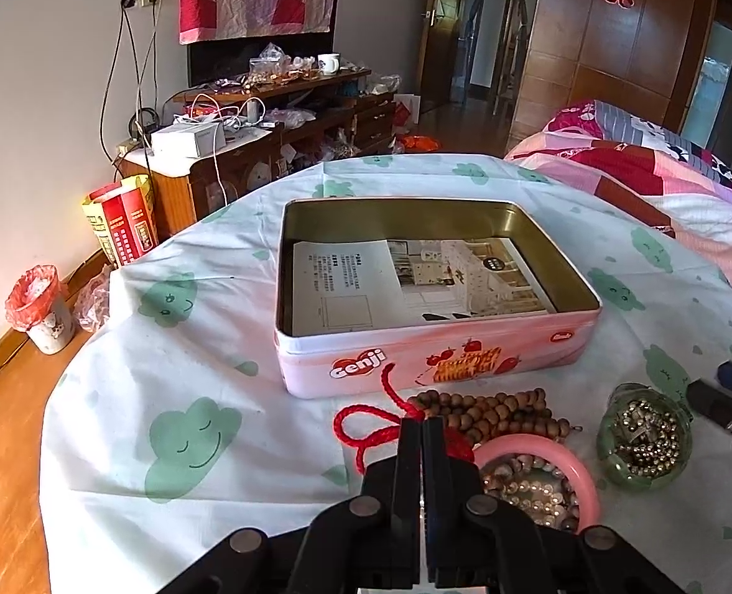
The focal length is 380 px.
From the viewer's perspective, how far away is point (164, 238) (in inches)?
51.04

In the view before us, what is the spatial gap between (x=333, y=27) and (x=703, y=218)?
1.86 metres

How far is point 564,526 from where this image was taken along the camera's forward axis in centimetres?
13.8

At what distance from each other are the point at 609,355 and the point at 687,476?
0.11m

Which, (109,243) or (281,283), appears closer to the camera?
(281,283)

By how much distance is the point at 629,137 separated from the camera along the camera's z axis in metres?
1.01

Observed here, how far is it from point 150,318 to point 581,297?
11.18 inches

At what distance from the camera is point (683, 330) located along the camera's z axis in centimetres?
25.1

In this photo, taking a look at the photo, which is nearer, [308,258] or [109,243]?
[308,258]

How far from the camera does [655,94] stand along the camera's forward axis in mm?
1966

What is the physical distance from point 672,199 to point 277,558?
3.014 ft

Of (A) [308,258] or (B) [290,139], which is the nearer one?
(A) [308,258]

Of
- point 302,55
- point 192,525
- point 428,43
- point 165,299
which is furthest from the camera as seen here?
point 428,43

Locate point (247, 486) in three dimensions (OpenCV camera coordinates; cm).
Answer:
(-5.5, 8.3, 15.1)

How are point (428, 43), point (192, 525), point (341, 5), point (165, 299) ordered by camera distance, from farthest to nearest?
point (428, 43), point (341, 5), point (165, 299), point (192, 525)

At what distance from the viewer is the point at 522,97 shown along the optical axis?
2.63 metres

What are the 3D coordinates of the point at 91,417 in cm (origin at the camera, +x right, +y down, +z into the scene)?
(-16.0, 6.3, 17.0)

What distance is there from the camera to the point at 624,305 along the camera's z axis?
276 millimetres

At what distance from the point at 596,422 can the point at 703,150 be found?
6.756ft

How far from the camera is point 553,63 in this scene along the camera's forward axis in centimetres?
230.6

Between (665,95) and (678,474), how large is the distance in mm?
3167

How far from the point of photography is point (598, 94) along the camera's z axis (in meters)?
2.24

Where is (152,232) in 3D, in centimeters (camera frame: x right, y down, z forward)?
(-75.2, -23.5, 117.8)
